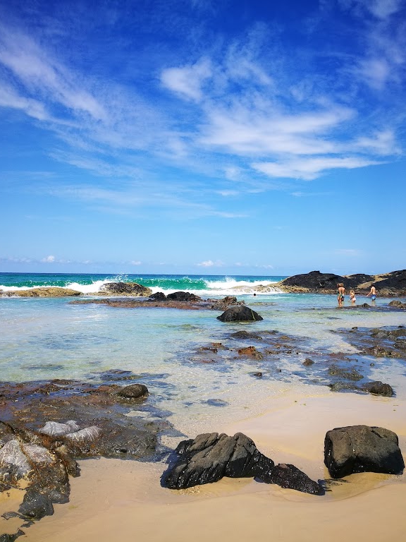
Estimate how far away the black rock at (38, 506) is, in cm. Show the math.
Edges: (18, 511), (53, 511)
Physical size ≈ 36.2 cm
Apparent size = 53 − 18 = 35 px
Focal length ≈ 380 px
Distance from the camera = focal length × physical size / apparent size = 380 × 36.2 / 35 = 393.0 cm
